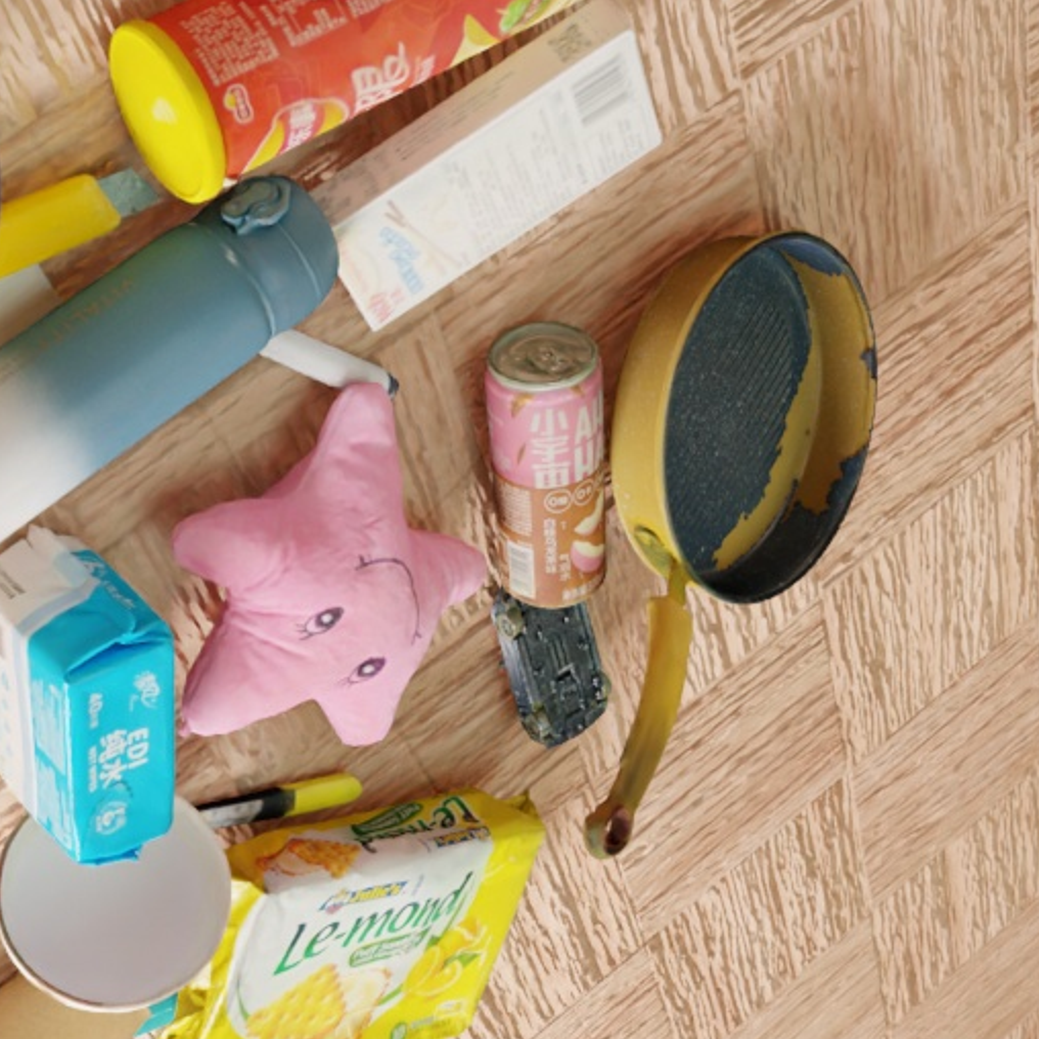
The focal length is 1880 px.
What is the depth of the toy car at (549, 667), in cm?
105.9
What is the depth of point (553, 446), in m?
0.931
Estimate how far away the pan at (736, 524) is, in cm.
96.6
